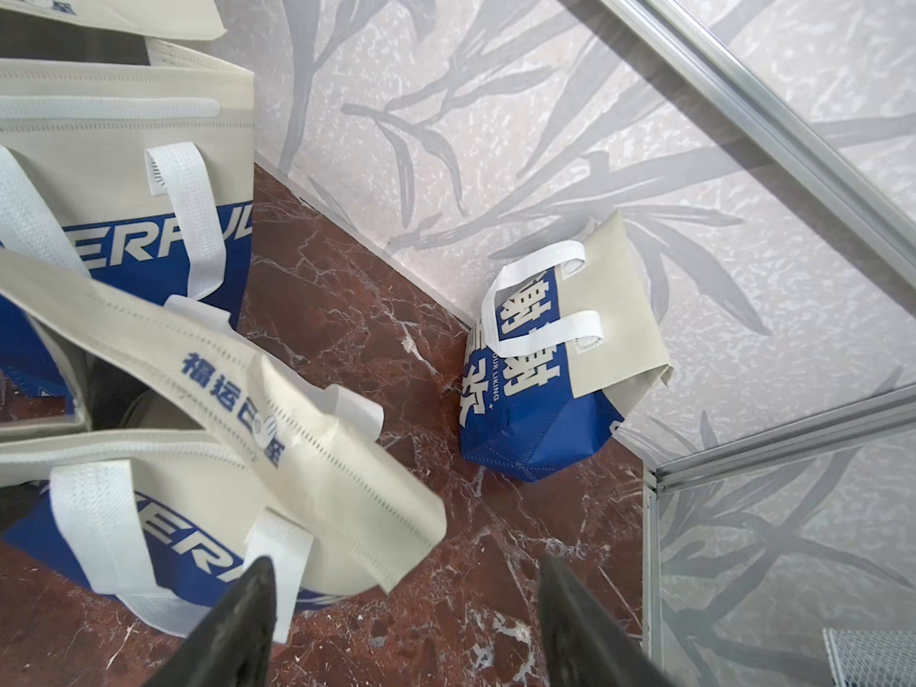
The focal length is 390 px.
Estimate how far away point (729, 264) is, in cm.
46.6
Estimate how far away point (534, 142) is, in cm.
46.7
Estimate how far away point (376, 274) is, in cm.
58.7
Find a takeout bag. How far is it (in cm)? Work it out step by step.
Position in the image: (565, 355)
Edges: (461, 398), (652, 312)
Span in the image = sqrt((652 - 461)^2 + (398 - 312)^2) = 209 px
Actual span: about 22.4 cm
Distance = focal length * actual span / span in the image = 390 * 22.4 / 209 = 41.8 cm
